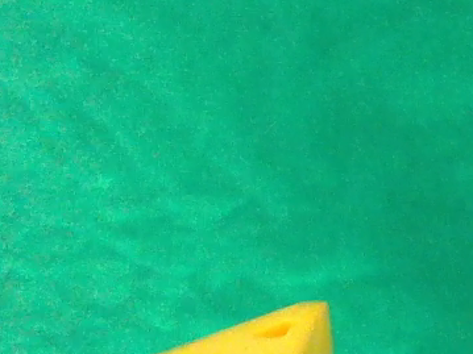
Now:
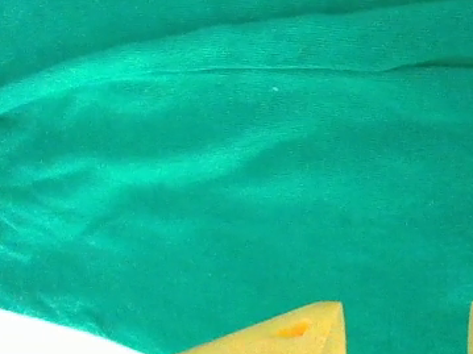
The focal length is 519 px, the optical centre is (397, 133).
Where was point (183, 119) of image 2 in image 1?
[113, 226]
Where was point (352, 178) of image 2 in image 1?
[244, 261]
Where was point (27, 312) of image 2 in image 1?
out of view
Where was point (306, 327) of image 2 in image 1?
on the gripper
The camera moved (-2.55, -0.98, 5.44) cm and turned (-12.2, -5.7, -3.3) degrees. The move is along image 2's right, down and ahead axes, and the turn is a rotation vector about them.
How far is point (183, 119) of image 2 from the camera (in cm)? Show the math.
Match in image 1: (113, 226)
Lens distortion: small
With the camera's turn undone = (113, 226) rotated by (12.2, 5.7, 3.3) degrees = (178, 99)
Parallax in y = 99 − 119 = -20 px
Pixels from centre = 99 − 133 = -34 px
Depth = (focal length × move down − pixels from centre × move ahead) / parallax = (519 × (-0.98) − (-34) × 5.44) / (-20) = (-508.62 − (-184.96)) / (-20) = -323.66 / (-20) = 16.2 cm
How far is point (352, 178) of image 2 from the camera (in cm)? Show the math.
Match in image 1: (244, 261)
Lens distortion: small
With the camera's turn undone = (244, 261) rotated by (12.2, 5.7, 3.3) degrees = (299, 139)
Parallax in x = 299 − 352 = -53 px
Pixels from centre = 299 − 397 = -98 px
Depth = (focal length × move right − pixels from centre × move ahead) / parallax = (519 × (-2.55) − (-98) × 5.44) / (-53) = (-1323.45 − (-533.12)) / (-53) = -790.33 / (-53) = 14.9 cm
